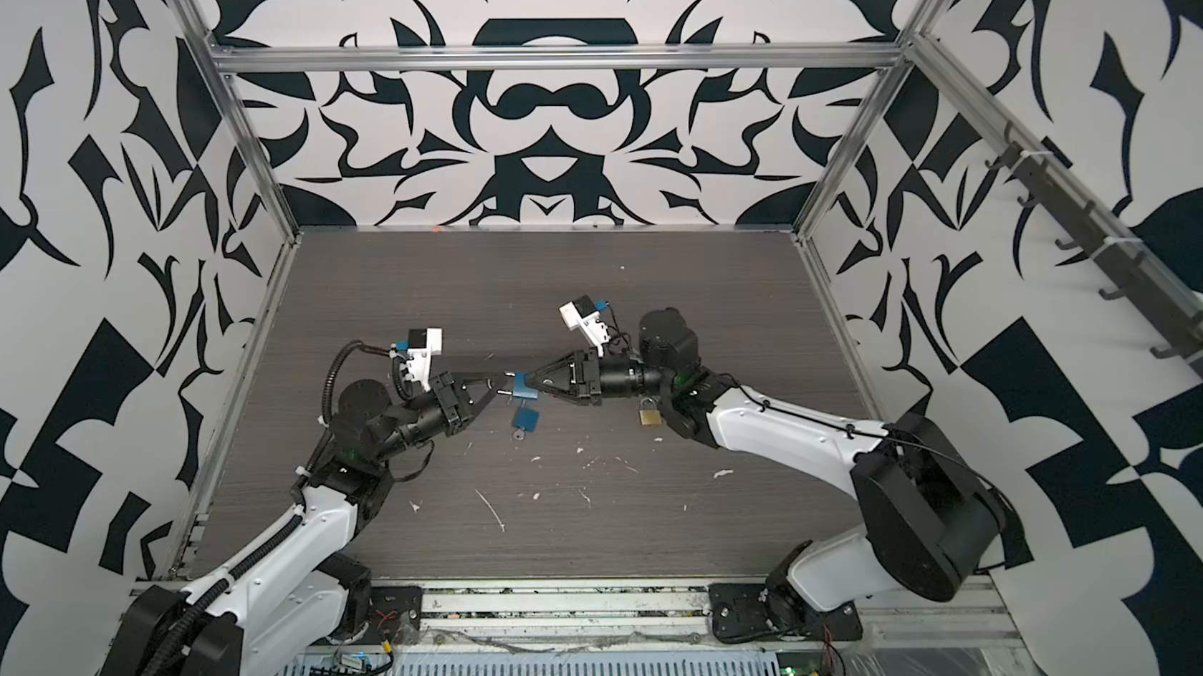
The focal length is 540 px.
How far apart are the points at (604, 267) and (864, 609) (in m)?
0.717
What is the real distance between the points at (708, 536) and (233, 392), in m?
0.880
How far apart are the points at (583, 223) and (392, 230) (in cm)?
44.5
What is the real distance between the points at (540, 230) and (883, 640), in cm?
92.9
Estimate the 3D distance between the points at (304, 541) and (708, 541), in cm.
59.4
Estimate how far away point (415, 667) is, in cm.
71.8
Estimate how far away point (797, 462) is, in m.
0.550
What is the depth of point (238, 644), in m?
0.422
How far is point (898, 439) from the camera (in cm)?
49.2
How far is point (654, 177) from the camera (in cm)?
119.0
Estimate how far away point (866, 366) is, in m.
1.078
